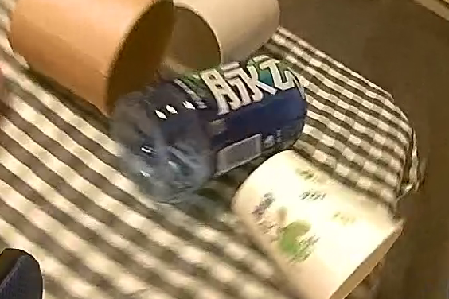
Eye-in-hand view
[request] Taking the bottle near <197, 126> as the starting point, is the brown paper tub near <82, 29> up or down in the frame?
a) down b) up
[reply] b) up
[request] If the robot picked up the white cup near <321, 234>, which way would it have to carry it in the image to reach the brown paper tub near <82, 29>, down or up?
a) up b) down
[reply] a) up
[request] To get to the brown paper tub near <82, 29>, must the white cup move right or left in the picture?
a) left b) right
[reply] a) left
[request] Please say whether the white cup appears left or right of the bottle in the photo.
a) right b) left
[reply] a) right
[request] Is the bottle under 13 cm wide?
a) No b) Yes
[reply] b) Yes
